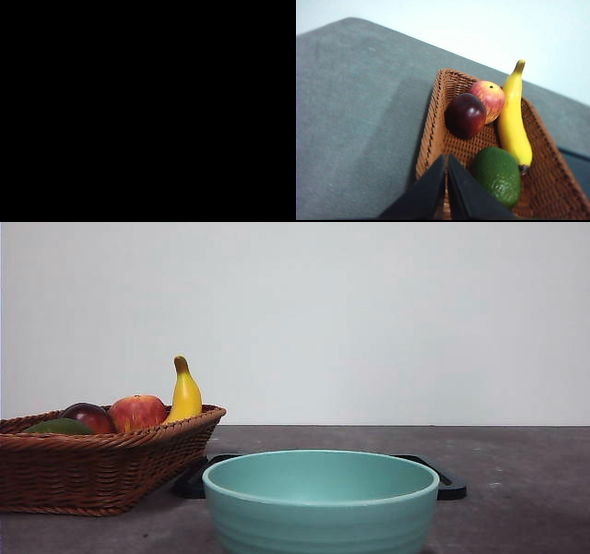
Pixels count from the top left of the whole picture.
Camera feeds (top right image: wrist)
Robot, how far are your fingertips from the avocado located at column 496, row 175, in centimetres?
11.6cm
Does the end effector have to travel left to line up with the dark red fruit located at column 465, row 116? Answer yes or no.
no
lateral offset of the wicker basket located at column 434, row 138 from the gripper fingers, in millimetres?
left: 14mm
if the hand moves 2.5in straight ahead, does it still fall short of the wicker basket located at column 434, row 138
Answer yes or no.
yes
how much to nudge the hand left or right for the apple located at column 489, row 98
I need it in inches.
right: 2.7in
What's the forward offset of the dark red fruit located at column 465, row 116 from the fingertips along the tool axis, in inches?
6.7in
